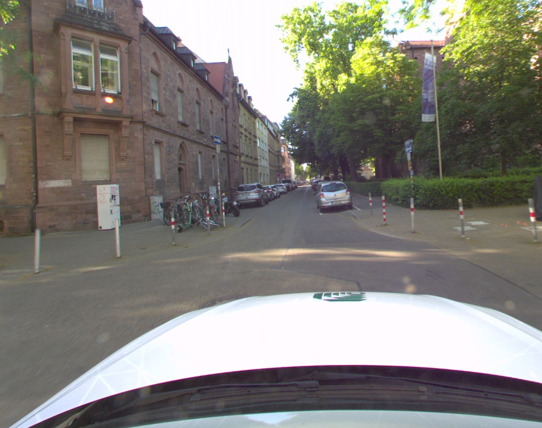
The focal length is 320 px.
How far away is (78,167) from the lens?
1483 centimetres

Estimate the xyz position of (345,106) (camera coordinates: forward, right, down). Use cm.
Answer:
(2209, 549, -774)

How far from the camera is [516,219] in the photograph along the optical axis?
8.32 m

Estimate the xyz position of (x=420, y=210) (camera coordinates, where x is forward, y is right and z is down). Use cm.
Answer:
(1178, 589, -8)

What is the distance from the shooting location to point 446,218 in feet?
31.9

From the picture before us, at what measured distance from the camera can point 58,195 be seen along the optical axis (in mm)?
14554

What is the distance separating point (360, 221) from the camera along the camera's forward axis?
1145cm

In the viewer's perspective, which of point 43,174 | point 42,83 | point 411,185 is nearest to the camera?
point 42,83

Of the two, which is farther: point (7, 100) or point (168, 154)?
point (168, 154)

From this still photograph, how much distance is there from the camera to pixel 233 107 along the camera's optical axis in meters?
33.6

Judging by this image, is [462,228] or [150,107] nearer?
[462,228]

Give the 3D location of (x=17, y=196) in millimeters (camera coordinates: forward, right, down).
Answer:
(14662, -9519, -833)

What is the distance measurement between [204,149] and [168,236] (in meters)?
14.6

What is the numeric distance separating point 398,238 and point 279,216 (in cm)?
773

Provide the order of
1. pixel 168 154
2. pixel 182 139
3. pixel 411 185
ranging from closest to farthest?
pixel 411 185 → pixel 168 154 → pixel 182 139

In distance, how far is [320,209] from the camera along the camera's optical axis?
54.8 ft

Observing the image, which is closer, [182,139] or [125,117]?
[125,117]

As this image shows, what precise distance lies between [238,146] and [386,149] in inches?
741

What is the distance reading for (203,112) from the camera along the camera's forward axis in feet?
83.0

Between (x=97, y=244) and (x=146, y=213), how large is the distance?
16.4ft

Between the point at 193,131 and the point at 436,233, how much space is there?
18.4 metres

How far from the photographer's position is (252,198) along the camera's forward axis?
73.1 feet

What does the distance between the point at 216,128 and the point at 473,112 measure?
2105 centimetres
